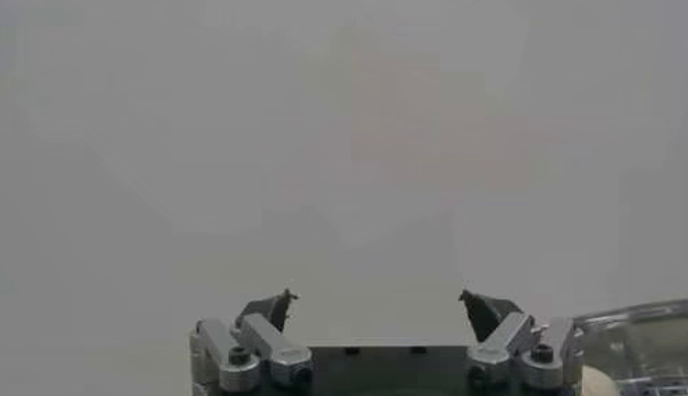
The distance between the camera and the spot at (425, 159) comes out to 22.3 in.
The distance from the camera to the spot at (614, 173) is 22.9 in.
The spot at (588, 20) appears at a camera distance of 22.5 in.
